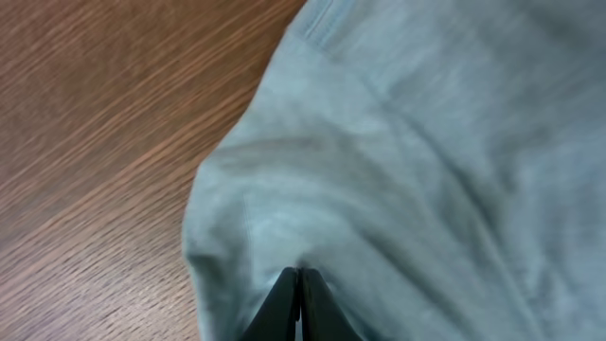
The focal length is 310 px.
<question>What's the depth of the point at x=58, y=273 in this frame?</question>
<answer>12.9 centimetres</answer>
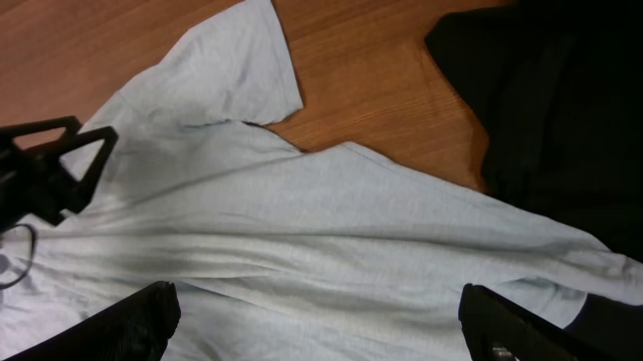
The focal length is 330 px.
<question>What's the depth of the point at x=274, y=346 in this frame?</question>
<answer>34.0 centimetres</answer>
